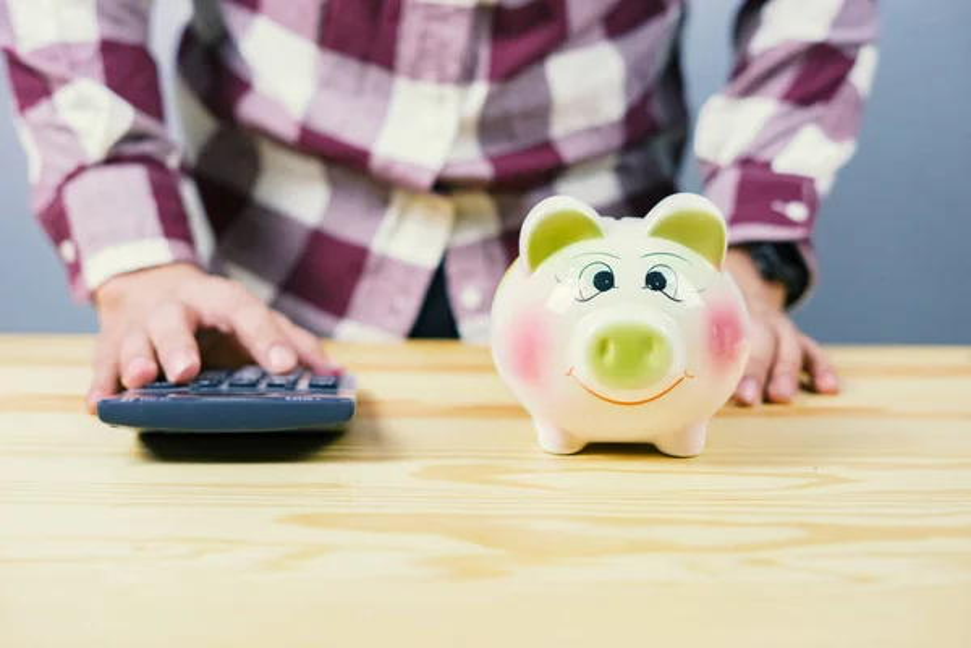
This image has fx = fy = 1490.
What's the grasp width for the ceramic piggy bank at [622, 326]?
roughly 11.8 cm

Report the depth value at the ceramic piggy bank at [622, 326].
roughly 66.2 cm

